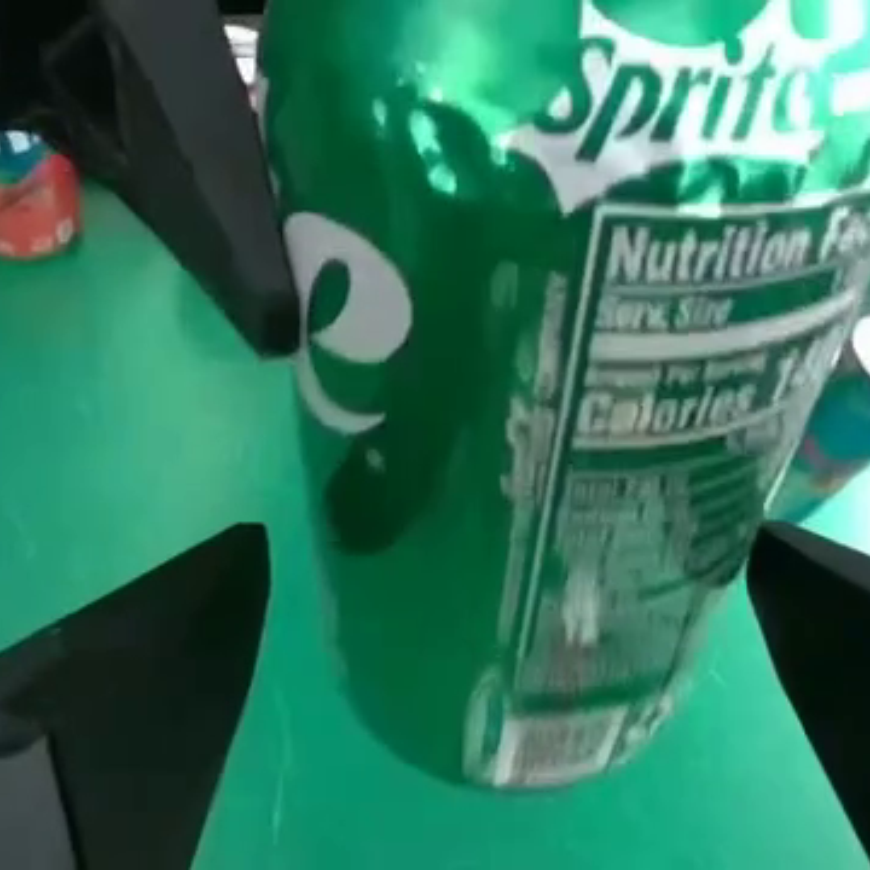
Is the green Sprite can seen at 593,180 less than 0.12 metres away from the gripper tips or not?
Yep.

